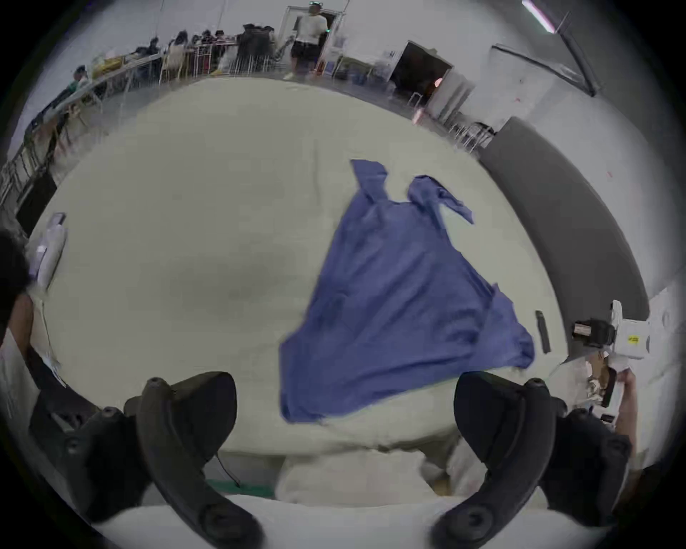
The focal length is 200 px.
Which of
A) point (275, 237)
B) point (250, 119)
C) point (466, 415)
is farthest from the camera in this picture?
point (250, 119)

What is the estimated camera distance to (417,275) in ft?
1.189

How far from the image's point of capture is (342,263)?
32.7cm

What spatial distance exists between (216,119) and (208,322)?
27.13 inches

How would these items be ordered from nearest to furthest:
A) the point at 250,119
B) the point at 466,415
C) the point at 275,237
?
the point at 466,415, the point at 275,237, the point at 250,119

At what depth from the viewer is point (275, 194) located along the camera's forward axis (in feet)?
1.177

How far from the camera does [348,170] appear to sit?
49.1 cm

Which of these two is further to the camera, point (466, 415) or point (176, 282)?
point (176, 282)

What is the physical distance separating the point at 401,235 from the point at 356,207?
0.111 metres

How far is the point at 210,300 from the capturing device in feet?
0.754

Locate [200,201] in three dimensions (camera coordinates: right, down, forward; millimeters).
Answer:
(-259, -133, 294)

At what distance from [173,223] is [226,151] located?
9.90 inches

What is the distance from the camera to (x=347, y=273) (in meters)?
0.321

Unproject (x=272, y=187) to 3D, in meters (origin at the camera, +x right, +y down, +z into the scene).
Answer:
(-0.142, -0.176, 0.367)

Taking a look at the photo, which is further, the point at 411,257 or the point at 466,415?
the point at 411,257

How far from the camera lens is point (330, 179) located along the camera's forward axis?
0.439 metres

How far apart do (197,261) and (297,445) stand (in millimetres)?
281

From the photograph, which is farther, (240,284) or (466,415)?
(240,284)

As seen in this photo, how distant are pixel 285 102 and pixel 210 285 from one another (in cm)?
95.5

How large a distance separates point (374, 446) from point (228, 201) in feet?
1.493

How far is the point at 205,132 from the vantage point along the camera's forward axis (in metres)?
0.409

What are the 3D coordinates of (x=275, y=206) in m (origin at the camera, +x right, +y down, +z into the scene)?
(-0.123, -0.124, 0.343)

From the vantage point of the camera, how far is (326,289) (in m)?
0.293
